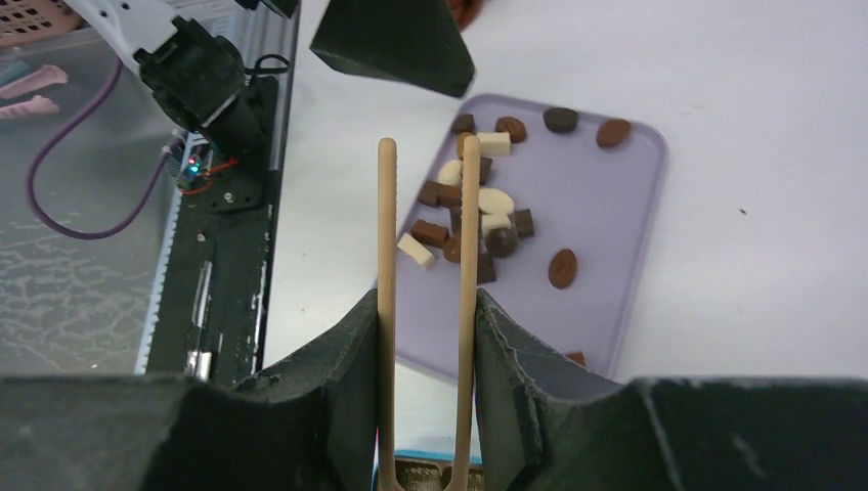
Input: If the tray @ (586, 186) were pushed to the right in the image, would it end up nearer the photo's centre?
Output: no
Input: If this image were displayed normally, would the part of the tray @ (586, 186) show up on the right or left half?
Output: right
